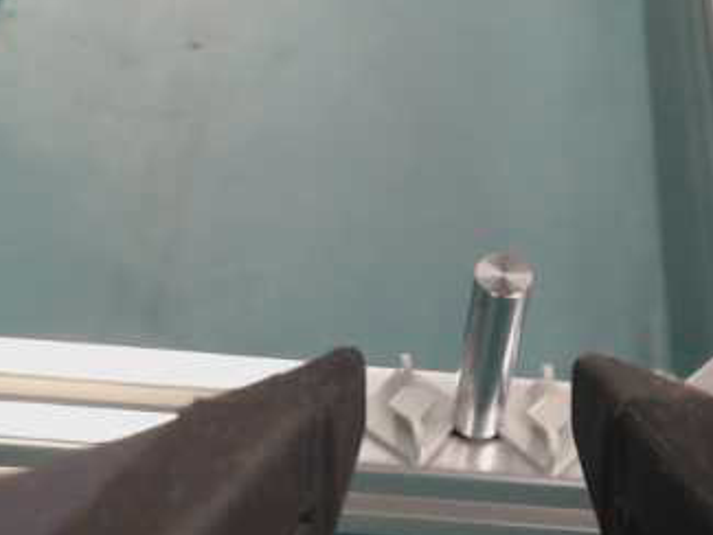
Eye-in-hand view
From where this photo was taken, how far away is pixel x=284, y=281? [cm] About 38.8 cm.
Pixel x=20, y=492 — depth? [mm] About 93 mm from the camera.
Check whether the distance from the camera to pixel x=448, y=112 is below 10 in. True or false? false
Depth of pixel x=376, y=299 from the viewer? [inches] I'd say 15.2 in.
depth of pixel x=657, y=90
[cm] Roughly 44.9 cm.
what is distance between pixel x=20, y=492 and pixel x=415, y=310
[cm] Approximately 29.3 cm.
